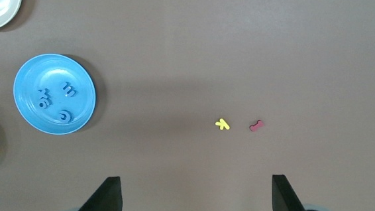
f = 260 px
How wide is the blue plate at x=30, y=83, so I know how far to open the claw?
I'd say 195 millimeters.
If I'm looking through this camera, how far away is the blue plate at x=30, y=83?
Maybe 618 millimeters.
